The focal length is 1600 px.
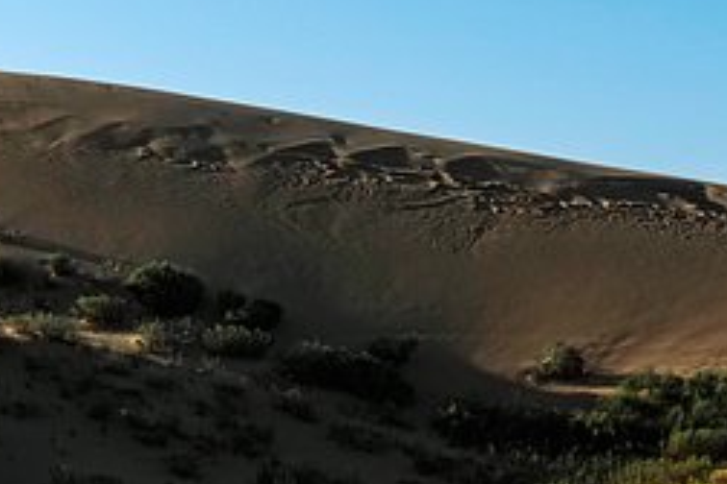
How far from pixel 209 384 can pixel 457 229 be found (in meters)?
15.6

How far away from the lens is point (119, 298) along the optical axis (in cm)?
3059

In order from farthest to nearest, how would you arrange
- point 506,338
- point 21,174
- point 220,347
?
point 21,174 > point 506,338 > point 220,347

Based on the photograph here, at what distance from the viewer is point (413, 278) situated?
37141 millimetres

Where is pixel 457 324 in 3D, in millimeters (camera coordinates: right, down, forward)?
(2032, 1783, 34710)

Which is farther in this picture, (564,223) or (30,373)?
(564,223)

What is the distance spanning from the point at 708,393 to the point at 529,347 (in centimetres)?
511

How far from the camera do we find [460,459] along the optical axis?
2568 centimetres

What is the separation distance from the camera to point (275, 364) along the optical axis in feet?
94.4

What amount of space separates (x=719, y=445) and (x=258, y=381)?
7.88 meters

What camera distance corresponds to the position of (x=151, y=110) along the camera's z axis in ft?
163

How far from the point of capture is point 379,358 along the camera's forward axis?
100 ft

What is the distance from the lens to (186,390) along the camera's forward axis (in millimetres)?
25585

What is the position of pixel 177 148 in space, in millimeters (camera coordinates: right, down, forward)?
(-5097, -2570, 45281)

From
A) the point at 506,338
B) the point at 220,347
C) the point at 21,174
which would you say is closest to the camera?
the point at 220,347

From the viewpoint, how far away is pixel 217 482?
72.4ft

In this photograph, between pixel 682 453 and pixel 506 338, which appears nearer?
pixel 682 453

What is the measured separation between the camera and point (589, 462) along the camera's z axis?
26341 millimetres

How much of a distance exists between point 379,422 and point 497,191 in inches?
721

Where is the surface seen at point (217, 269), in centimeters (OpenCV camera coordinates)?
(-319, 62, 3600)

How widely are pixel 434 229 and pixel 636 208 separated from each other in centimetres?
689

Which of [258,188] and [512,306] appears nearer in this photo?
[512,306]

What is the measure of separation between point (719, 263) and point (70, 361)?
19.7 metres
